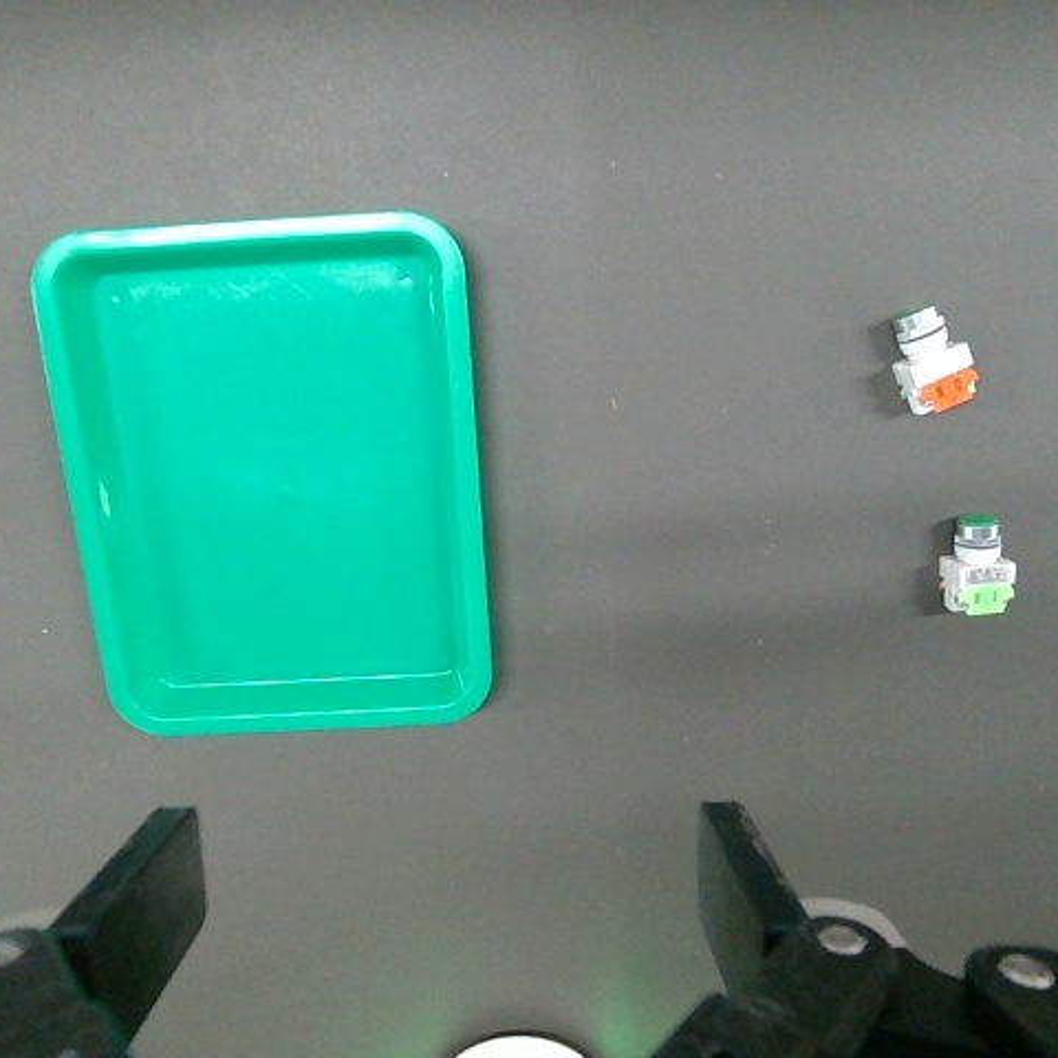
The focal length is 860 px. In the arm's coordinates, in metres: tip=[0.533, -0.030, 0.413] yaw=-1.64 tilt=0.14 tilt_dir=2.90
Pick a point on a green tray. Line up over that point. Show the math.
Green tray: pixel (263, 397)
Spot straight below the gripper: (506, 491)
Error right in the image ≈ -0.156 m
Error up in the image ≈ 0.064 m
Image right, in the arm's axes = (cos(yaw), sin(yaw)) = (cos(-1.64), sin(-1.64)) = (-0.069, -0.998)
Image up, in the arm's axes = (-sin(yaw), cos(yaw)) = (0.998, -0.069)
Move = error right · image right + error up · image up = -0.156 · (-0.069, -0.998) + 0.064 · (0.998, -0.069) = (0.075, 0.151) m
Goal = tip + move = (0.533, -0.030) + (0.075, 0.151) = (0.608, 0.121) m
Distance to move = √(0.075² + 0.151²) = 0.169 m
Lined up already (within 0.02 m)? 0.169 ≥ 0.02, so no
